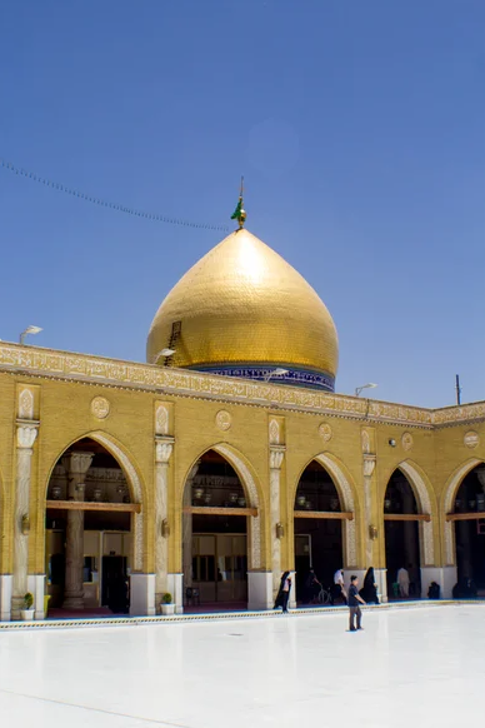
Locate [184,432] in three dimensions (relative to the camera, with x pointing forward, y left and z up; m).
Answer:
(21.78, 1.30, -1.52)

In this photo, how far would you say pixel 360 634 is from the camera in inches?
621

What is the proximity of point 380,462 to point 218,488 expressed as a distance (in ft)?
14.5

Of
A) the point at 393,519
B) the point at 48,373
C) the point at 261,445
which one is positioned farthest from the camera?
the point at 393,519

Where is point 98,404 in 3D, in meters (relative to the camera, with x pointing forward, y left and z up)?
(20.38, 3.02, -0.85)

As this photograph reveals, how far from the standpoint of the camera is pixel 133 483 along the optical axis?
69.0 feet

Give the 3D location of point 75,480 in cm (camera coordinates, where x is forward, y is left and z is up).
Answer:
(2318, 397, -278)

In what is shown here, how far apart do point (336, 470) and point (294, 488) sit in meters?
2.03

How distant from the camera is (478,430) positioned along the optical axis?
2667cm

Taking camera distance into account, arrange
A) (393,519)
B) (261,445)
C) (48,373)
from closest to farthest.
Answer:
(48,373), (261,445), (393,519)

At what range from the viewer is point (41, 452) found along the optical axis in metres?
19.3

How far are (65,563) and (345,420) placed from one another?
796 centimetres

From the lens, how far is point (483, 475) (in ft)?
93.0

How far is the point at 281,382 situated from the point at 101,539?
21.4 ft

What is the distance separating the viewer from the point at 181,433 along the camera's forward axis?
21738 millimetres

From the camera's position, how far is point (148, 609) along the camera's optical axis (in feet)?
67.4

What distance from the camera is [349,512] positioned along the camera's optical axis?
25.4 metres

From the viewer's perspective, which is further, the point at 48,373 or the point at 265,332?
the point at 265,332

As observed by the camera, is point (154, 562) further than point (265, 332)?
No

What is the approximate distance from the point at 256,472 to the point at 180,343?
5709 millimetres

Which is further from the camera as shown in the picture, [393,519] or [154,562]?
[393,519]

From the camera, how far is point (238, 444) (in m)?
22.8

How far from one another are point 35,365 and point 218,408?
192 inches
